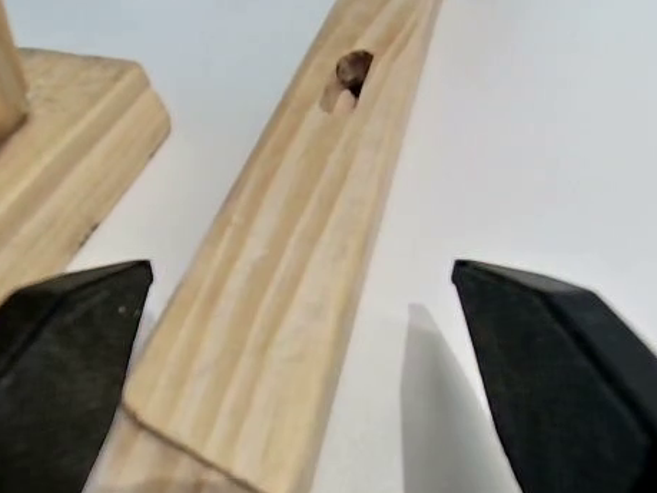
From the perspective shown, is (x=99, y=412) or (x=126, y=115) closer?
(x=99, y=412)

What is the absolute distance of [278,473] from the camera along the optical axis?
7.5 cm

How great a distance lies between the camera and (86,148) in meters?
0.120

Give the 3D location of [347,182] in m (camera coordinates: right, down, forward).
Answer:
(0.005, -0.017, 0.117)

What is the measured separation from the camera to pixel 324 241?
0.106 metres

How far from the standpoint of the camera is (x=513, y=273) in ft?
0.292

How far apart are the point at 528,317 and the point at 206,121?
123 mm

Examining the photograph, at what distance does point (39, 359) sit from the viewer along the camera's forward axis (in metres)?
0.056

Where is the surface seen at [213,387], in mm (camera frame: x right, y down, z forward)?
(-22, 28, 83)

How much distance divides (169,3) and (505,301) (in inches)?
8.48

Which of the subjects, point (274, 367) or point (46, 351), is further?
point (274, 367)

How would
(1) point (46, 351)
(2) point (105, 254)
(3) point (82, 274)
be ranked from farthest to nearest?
(2) point (105, 254) > (3) point (82, 274) > (1) point (46, 351)

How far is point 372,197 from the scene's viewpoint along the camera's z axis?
116 millimetres

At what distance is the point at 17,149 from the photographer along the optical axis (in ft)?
0.373

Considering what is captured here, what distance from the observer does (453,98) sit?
0.160m

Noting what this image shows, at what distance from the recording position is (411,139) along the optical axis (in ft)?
0.482

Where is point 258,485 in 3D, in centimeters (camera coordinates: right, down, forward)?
(-1.2, 4.1, 7.3)

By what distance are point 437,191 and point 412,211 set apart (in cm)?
1.1

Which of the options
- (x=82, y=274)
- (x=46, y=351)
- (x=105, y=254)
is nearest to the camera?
(x=46, y=351)

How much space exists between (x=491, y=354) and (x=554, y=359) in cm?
2.1

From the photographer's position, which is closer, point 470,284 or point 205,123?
point 470,284

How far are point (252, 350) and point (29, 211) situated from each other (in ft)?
0.230

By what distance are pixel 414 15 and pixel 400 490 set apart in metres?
0.149
